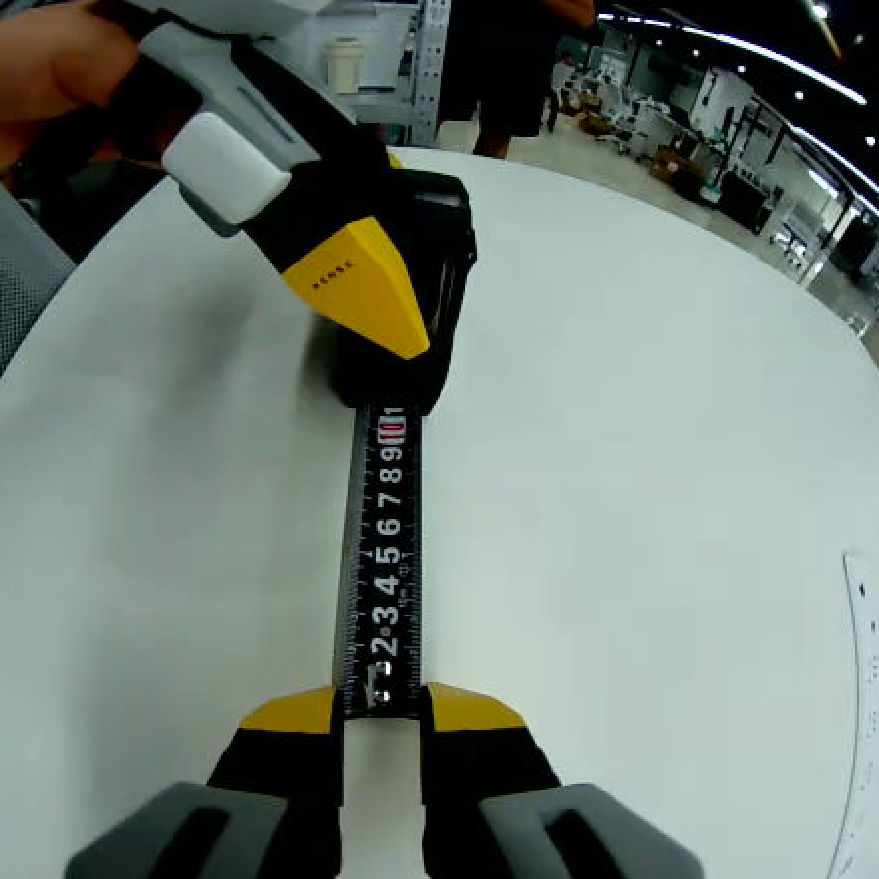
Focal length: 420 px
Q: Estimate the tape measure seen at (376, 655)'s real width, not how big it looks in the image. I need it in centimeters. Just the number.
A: 2.4
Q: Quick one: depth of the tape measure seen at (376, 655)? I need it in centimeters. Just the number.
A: 11.9
